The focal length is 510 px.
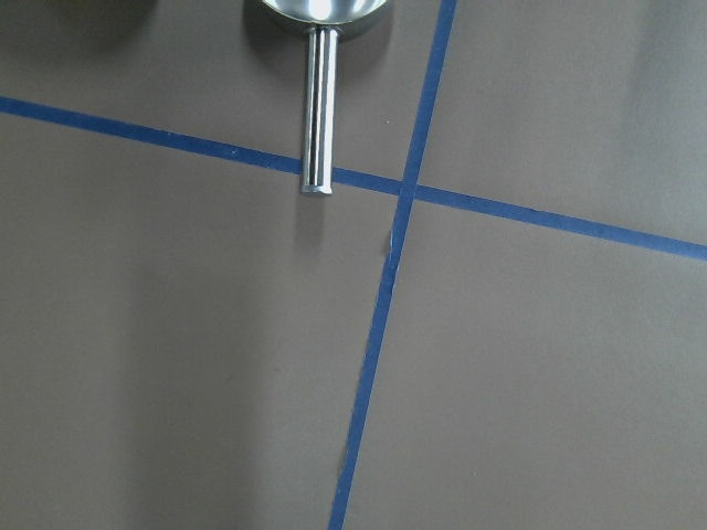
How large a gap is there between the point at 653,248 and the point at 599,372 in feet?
0.31

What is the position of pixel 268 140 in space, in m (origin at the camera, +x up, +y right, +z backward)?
(0.081, -0.057, -0.338)

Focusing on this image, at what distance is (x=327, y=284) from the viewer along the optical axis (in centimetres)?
34.7

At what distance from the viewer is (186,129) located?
1.098 feet

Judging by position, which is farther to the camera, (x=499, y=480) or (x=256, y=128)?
(x=499, y=480)

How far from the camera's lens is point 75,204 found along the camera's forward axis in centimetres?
33.5

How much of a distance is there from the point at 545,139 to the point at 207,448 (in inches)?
12.31

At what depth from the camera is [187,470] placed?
0.35 metres

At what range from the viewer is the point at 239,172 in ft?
1.11

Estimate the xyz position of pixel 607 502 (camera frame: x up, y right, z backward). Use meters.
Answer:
(-0.173, 0.182, -0.368)

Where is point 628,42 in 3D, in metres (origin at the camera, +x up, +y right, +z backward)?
(0.149, 0.184, -0.343)

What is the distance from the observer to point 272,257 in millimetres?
344

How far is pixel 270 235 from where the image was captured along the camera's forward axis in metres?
0.34

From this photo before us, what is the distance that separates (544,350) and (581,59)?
200 mm

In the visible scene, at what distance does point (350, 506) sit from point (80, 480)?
7.36 inches

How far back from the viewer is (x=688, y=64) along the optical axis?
0.35m

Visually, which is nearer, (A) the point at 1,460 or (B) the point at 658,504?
(A) the point at 1,460

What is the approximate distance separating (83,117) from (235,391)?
0.21 m

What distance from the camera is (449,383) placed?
0.36 meters

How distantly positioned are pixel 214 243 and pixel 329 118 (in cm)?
11.7
